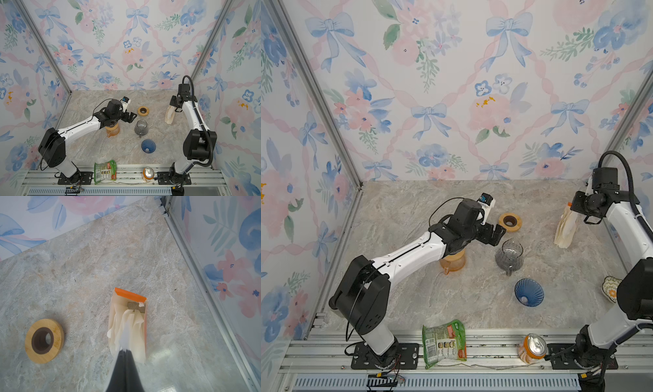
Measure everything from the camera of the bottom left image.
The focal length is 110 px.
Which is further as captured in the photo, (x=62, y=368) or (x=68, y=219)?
(x=68, y=219)

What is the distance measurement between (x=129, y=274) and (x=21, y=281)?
33.9cm

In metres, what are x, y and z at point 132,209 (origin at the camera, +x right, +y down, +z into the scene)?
(0.006, -0.246, 0.345)

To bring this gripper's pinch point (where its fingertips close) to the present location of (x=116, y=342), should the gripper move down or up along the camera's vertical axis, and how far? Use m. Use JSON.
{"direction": "down", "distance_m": 0.024}

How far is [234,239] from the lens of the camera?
23.6 cm

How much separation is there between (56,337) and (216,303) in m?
0.444

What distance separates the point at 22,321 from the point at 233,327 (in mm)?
589

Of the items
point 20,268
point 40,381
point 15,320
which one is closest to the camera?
point 40,381

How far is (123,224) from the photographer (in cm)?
33.8

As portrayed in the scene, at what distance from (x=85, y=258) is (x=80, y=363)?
27.3cm

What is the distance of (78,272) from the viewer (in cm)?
32.0

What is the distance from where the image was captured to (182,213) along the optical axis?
35.1 cm

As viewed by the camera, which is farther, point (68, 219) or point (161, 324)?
point (68, 219)

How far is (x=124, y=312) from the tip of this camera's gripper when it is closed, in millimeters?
83

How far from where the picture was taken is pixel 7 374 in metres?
0.281

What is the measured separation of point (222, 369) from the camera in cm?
25.9

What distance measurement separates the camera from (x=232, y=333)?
0.295m

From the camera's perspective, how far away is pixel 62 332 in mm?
275

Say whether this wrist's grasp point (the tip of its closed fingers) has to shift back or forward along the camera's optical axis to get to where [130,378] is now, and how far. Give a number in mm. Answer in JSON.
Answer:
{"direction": "back", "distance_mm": 30}

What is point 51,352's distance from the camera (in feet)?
0.852

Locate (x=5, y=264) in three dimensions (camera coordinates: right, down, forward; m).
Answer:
(-0.412, -0.092, 0.341)

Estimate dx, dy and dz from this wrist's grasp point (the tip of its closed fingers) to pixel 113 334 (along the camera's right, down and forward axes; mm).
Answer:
(-22, 11, 84)

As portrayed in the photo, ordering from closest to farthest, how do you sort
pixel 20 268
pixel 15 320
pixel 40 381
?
pixel 40 381, pixel 15 320, pixel 20 268

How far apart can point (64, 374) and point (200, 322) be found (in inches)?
14.32

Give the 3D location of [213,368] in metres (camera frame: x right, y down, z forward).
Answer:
(0.189, 0.160, 0.260)

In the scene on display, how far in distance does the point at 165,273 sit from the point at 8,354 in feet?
1.597

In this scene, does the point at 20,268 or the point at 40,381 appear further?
the point at 20,268
